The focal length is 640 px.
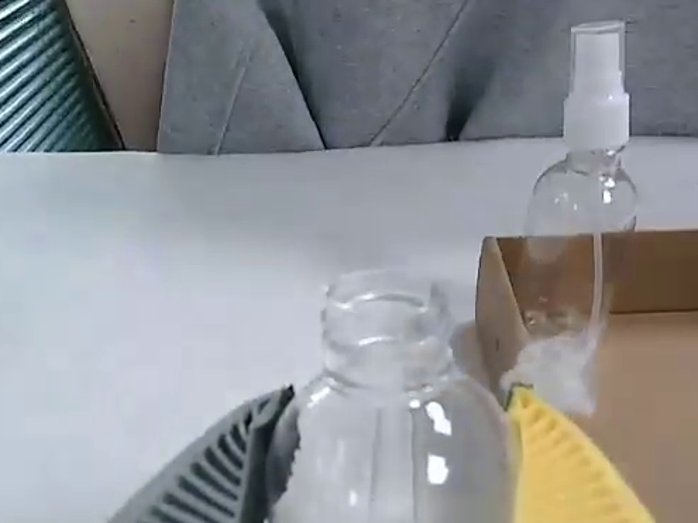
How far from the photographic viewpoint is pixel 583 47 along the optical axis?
0.723ft

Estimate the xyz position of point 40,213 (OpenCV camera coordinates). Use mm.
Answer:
(-196, -30, 411)

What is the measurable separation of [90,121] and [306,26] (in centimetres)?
69.1

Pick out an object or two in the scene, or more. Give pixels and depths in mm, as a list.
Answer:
- uncapped bottle (392, 475): 102 mm

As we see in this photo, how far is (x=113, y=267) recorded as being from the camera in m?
0.367

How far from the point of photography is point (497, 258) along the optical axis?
276mm

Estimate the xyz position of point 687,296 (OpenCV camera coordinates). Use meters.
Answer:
(0.168, 0.018, 0.313)

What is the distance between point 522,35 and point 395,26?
0.081m

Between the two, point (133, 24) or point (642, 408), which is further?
point (133, 24)

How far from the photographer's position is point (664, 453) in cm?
25.3

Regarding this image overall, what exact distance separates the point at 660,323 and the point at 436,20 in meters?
0.231

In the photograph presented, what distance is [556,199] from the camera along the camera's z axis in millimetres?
247

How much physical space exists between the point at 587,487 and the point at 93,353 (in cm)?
27.2

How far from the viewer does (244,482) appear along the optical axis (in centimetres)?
9.7

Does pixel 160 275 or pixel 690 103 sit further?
pixel 690 103

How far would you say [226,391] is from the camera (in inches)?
11.46

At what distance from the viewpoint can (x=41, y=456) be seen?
267mm

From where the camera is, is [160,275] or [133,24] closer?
[160,275]
